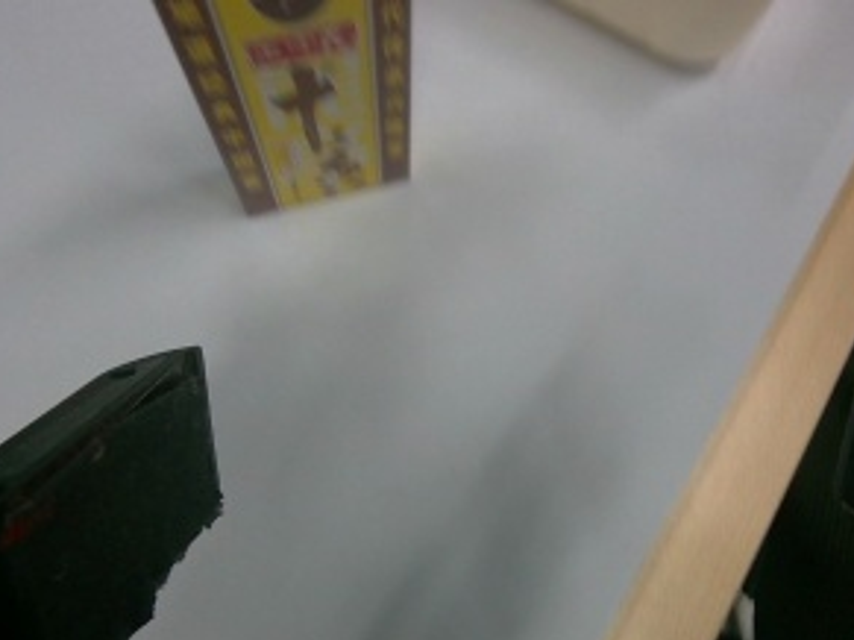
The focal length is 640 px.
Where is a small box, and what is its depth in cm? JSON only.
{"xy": [294, 66], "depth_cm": 16.8}
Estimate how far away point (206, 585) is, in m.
0.181
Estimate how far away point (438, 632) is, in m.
0.182
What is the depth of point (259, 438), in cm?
19.6
